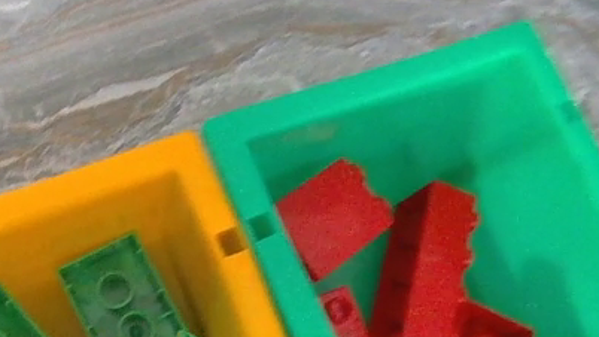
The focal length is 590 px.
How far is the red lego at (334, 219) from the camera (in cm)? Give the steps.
Physical span ~ 3.1 cm
Opposite edges: (307, 180), (357, 251)
Span in the image = sqrt((357 - 307)**2 + (251 - 180)**2) = 87 px
Distance from the camera = focal length * physical span / span in the image = 590 * 3.1 / 87 = 21.0 cm
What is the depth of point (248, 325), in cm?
15.7
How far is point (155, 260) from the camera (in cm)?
22.4
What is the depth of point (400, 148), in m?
0.233
